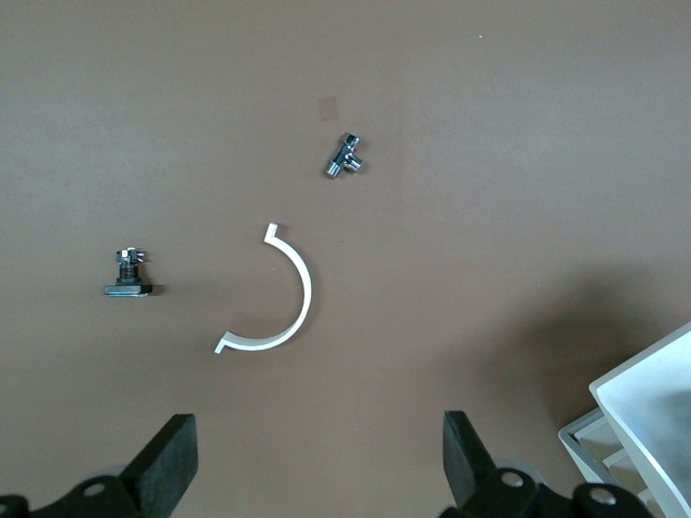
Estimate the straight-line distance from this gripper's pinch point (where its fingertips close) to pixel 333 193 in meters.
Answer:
0.425

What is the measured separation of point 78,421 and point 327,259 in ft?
1.439

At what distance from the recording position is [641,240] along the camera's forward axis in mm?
570

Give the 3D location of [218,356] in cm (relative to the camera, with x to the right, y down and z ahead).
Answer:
(-18.5, 13.2, 59.3)

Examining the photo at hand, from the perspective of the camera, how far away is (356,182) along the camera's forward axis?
558 mm

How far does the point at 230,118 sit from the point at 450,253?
34.3 cm

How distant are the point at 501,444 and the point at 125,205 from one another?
63.2 cm

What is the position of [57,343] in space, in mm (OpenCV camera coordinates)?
(-414, 114, 590)

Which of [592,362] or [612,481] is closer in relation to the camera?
[612,481]

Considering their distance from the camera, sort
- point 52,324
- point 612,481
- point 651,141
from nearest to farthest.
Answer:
point 612,481, point 651,141, point 52,324

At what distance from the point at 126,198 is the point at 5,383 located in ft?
1.078

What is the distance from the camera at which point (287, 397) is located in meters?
0.603

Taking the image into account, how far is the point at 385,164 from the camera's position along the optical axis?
0.554 metres

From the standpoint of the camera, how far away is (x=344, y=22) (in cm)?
52.7

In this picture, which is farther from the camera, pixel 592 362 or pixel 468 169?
pixel 592 362

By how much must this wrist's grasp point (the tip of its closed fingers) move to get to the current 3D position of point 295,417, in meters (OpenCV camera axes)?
(-0.068, 0.161, 0.443)

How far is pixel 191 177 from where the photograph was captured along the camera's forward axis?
0.556 metres

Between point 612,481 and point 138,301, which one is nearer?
point 612,481

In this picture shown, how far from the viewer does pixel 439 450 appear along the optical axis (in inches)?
24.26

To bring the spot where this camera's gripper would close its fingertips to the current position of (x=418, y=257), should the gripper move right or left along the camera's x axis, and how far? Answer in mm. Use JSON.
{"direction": "right", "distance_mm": 105}

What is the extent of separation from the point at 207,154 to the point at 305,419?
1.295 ft

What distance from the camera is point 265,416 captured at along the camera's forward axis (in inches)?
23.91

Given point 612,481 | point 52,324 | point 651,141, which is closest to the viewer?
point 612,481

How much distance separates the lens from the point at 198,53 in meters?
0.532

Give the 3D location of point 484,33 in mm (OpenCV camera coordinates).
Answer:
(173, -293, 530)

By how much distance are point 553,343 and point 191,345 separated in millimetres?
514

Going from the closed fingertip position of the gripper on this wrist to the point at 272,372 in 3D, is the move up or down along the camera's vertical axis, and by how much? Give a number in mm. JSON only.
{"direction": "down", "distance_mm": 94}
